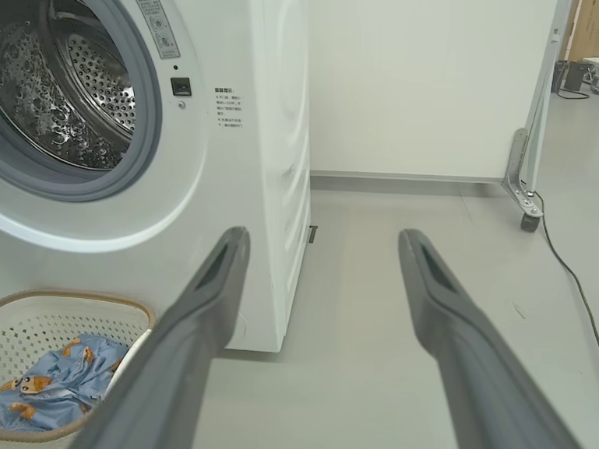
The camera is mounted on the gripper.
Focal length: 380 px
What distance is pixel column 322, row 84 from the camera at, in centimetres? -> It's roughly 102.2 centimetres from the lens.
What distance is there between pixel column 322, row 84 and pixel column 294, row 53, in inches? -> 15.7 inches
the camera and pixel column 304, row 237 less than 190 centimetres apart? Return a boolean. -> true
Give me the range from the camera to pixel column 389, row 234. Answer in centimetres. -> Roughly 101.5 centimetres from the viewpoint.
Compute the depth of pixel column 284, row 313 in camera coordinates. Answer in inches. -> 26.2 inches or so.
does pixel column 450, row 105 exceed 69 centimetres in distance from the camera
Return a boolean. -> true
